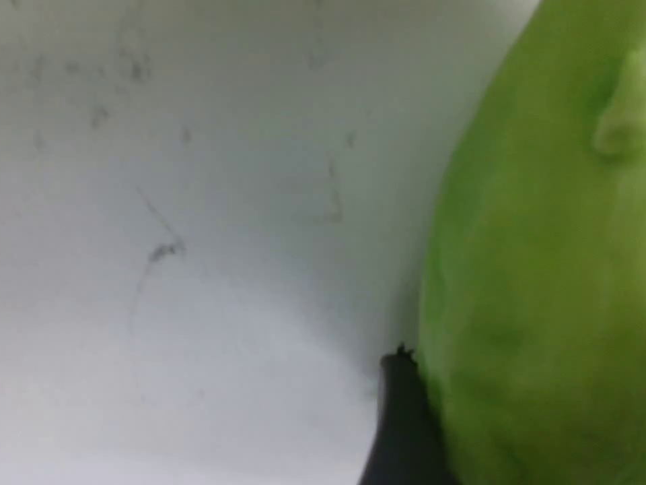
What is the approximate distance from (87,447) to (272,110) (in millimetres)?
87

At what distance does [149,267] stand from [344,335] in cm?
4.3

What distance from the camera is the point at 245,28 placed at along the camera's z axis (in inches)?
3.99

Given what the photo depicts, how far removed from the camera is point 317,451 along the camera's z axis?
143mm

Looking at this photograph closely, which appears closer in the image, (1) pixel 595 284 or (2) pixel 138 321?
(1) pixel 595 284

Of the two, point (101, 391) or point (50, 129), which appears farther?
point (101, 391)

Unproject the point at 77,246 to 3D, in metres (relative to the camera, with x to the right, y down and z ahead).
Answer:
(-0.047, 0.001, 0.115)

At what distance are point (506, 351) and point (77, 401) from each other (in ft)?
0.297

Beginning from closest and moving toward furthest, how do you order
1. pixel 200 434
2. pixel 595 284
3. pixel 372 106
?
pixel 595 284
pixel 372 106
pixel 200 434

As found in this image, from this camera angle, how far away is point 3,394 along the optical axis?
12.7cm

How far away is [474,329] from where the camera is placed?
0.321 ft

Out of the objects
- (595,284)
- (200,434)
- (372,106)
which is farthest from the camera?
(200,434)

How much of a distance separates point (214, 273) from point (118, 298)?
2.0cm

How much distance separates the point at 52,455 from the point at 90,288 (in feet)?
0.149

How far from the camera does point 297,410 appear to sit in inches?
5.42

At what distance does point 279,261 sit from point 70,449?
0.067 meters

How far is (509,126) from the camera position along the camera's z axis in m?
0.096

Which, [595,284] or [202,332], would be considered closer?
[595,284]

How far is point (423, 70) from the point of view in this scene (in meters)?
0.108

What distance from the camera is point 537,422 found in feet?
0.299

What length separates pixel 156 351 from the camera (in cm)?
12.7

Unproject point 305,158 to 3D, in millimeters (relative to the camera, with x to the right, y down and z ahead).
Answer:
(-3, -15, 112)

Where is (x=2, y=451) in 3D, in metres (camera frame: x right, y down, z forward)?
(-0.072, 0.047, 0.133)
